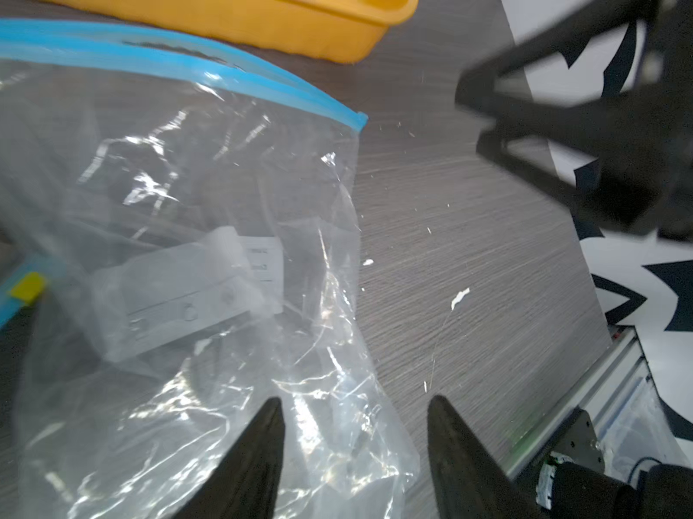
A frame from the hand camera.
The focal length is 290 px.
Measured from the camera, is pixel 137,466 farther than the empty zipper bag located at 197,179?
nope

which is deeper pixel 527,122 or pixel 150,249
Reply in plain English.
Pixel 150,249, it's more distant.

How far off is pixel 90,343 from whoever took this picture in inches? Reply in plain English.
Roughly 6.3 inches.

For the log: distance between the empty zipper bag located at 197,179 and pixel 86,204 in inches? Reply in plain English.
It comes to 2.3 inches.

